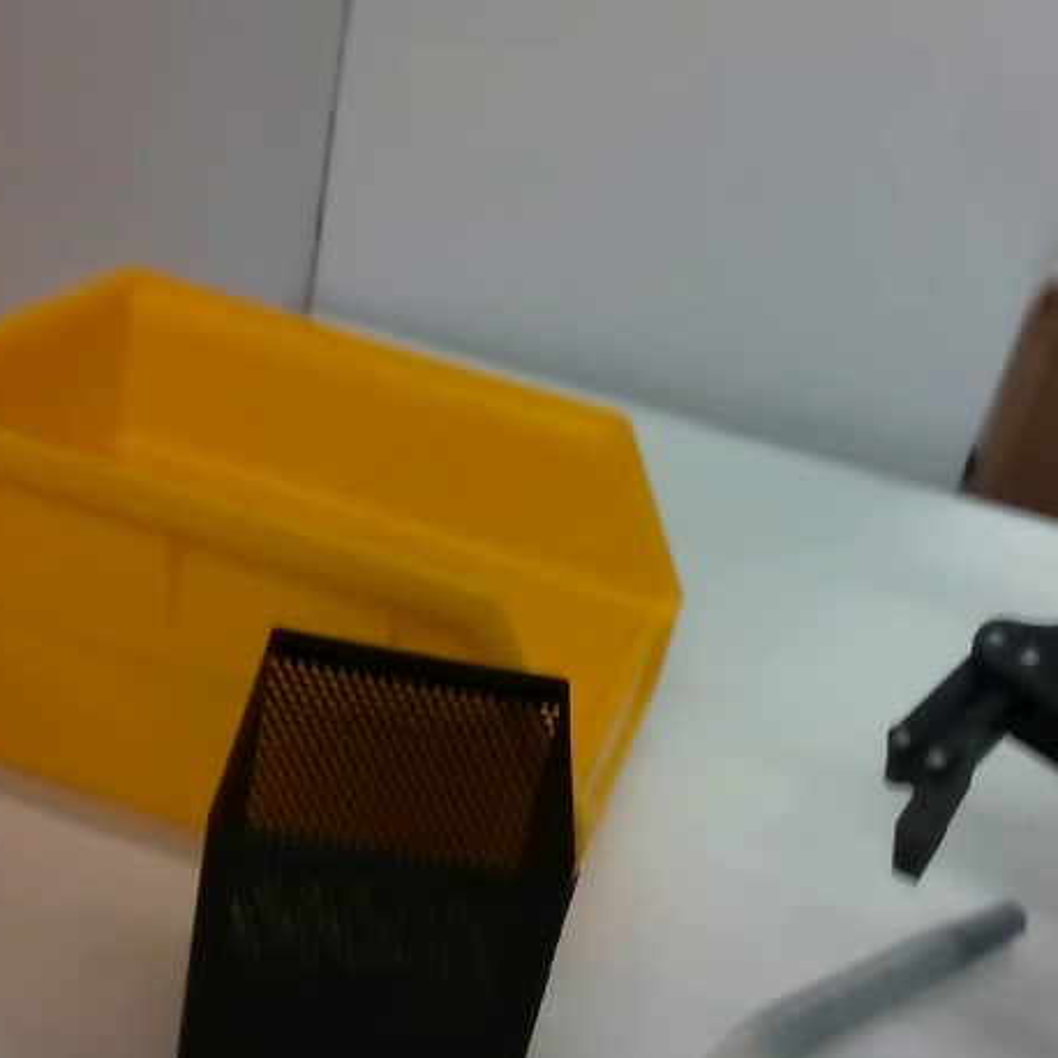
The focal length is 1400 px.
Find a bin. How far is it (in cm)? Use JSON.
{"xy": [114, 576], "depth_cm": 37.4}
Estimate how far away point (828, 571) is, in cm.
66.2
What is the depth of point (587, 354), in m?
0.836
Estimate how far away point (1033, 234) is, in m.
0.755
